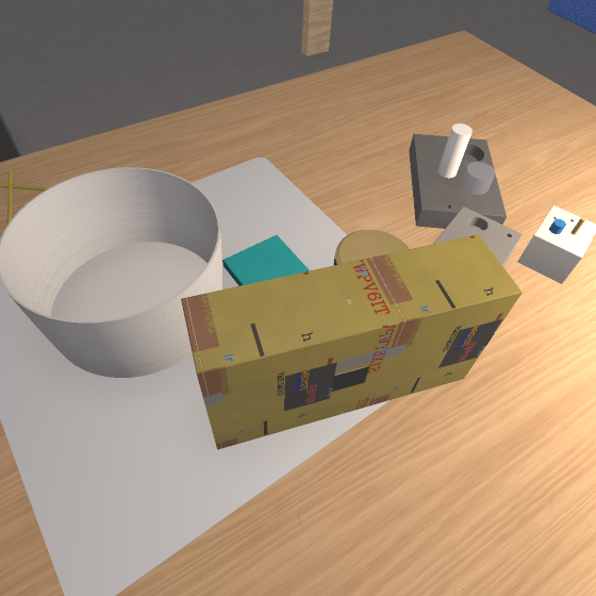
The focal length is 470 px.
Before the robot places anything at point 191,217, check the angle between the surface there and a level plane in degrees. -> 86
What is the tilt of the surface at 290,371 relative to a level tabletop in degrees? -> 90
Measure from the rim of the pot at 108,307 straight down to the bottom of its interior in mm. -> 99
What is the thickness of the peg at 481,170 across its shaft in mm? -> 34
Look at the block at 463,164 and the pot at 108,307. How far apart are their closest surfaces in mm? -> 251
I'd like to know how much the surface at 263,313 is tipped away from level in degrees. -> 0
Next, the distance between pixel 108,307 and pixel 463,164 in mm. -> 475
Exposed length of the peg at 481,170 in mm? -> 23
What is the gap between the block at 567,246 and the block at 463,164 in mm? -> 37
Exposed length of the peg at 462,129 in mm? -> 63
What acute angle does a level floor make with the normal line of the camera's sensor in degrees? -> 53
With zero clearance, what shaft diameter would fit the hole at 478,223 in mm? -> 20
